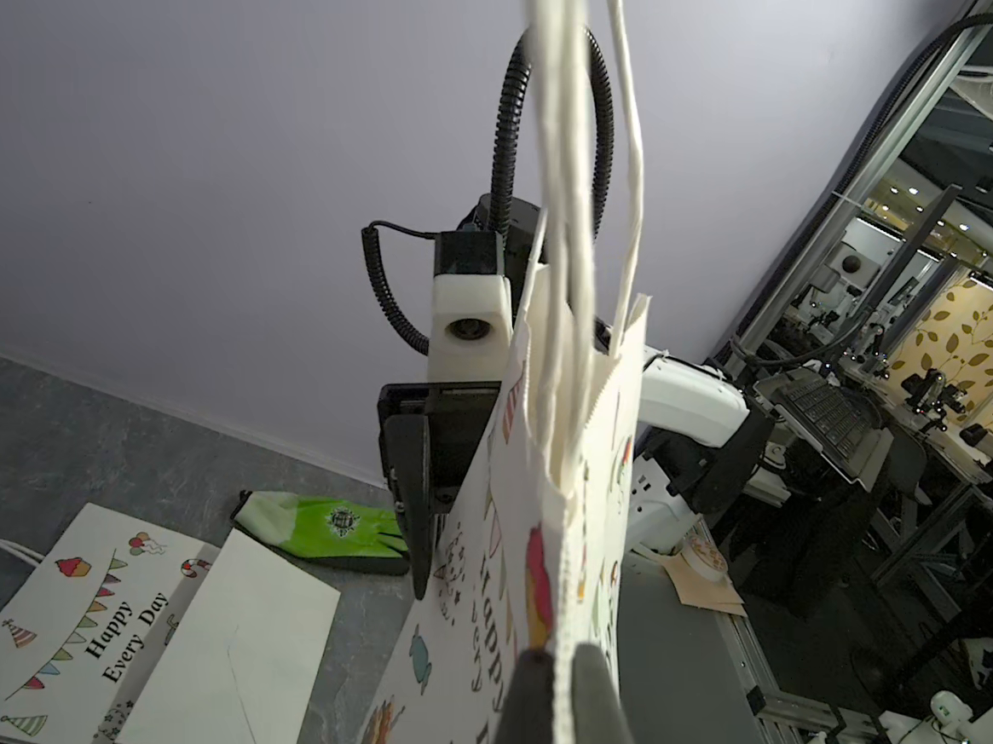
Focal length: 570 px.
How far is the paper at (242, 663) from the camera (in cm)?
52.6
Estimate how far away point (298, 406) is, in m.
0.80
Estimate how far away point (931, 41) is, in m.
0.69
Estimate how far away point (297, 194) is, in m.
0.68
